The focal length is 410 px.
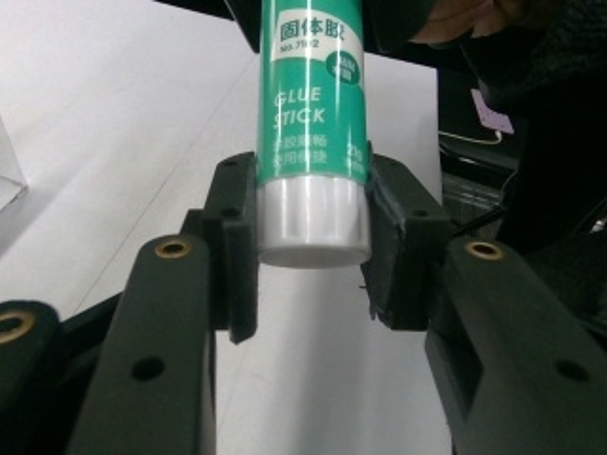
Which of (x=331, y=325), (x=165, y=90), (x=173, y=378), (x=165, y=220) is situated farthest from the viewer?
(x=165, y=90)

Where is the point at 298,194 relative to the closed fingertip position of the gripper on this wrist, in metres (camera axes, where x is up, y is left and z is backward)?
(0.014, 0.005, 0.014)

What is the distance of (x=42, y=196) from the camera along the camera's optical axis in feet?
0.835

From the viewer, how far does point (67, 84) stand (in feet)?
1.122

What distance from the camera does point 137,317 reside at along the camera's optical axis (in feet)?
0.199

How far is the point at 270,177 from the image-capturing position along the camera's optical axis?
0.338ft

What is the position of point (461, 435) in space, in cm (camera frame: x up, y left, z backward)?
(-3.7, -2.8, -7.4)

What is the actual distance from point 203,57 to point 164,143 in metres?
0.152

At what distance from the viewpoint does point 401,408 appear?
0.686 feet

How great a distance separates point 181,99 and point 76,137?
9.7 centimetres

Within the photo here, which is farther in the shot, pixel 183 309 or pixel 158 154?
pixel 158 154

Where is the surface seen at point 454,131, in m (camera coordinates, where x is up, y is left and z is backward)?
(0.201, -0.314, -0.881)

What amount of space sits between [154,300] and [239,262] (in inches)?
0.94

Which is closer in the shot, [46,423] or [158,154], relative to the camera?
[46,423]

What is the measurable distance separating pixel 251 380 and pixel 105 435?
16.8 centimetres

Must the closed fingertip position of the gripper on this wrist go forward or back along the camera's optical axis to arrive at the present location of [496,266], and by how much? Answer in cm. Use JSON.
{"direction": "back", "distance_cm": 3.5}

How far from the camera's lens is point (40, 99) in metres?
0.321

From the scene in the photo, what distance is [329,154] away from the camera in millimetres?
102

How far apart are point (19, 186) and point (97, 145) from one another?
64 millimetres

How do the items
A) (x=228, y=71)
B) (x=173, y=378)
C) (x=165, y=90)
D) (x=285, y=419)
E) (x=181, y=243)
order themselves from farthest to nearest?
(x=228, y=71)
(x=165, y=90)
(x=285, y=419)
(x=181, y=243)
(x=173, y=378)

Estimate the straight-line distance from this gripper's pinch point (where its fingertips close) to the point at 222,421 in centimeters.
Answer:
11.8

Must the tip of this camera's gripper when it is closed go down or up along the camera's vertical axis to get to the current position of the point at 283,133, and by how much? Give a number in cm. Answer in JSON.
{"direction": "up", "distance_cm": 3.0}

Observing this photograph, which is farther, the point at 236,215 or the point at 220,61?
the point at 220,61

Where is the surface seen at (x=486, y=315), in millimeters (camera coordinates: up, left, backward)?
(-14, -28, -66)

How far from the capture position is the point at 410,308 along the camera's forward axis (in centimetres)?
9.3

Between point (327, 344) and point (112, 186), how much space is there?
0.176m

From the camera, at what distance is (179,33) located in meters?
0.448
